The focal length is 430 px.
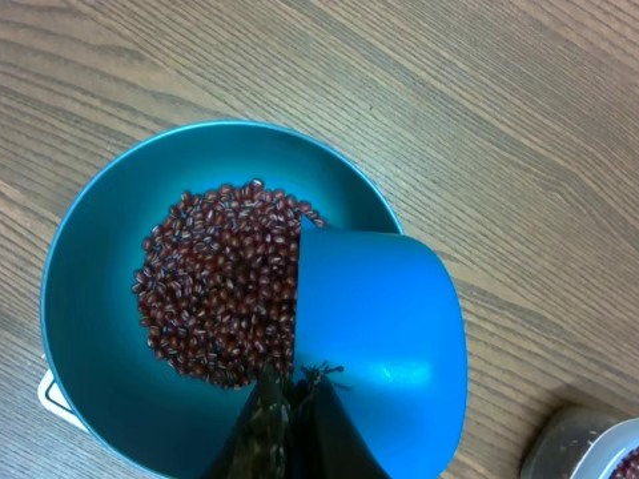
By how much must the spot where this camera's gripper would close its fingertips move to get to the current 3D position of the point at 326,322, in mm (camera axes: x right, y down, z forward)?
(5, -13, 15)

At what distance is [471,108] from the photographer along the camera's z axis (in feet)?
1.014

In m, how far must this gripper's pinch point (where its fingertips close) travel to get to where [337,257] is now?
0.043

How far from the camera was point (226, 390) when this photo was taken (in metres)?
0.251

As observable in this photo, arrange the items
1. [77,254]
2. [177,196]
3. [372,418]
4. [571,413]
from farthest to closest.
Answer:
[571,413], [177,196], [77,254], [372,418]

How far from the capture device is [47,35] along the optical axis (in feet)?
0.874

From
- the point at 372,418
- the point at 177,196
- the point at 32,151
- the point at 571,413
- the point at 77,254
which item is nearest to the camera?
the point at 372,418

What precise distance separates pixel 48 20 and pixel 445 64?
0.264 m

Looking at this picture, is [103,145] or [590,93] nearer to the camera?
[103,145]

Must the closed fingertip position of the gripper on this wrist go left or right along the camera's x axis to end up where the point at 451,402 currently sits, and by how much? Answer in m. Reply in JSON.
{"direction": "right", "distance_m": 0.037}

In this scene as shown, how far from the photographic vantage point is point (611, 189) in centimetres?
32.8

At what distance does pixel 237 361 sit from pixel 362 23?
0.236 m

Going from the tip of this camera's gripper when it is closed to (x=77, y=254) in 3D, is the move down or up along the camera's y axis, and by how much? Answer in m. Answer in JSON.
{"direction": "up", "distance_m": 0.027}

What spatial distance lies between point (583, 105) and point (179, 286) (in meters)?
0.312

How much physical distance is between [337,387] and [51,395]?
243 millimetres

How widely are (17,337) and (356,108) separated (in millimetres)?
271

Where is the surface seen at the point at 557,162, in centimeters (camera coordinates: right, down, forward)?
(17.4, -5.6, 32.0)

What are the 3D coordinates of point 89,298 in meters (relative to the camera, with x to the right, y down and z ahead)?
(-0.114, 0.029, 0.210)

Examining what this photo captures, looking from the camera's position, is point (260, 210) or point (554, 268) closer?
point (260, 210)

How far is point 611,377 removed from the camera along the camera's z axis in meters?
0.335

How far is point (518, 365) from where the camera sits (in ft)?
1.063

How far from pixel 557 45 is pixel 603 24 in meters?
0.040

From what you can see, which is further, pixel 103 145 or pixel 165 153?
pixel 103 145

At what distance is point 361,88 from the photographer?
297 millimetres

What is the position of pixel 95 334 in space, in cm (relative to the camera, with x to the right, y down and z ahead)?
(-11.2, 4.8, 21.1)

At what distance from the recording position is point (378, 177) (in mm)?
302

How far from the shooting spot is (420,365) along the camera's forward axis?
0.108 m
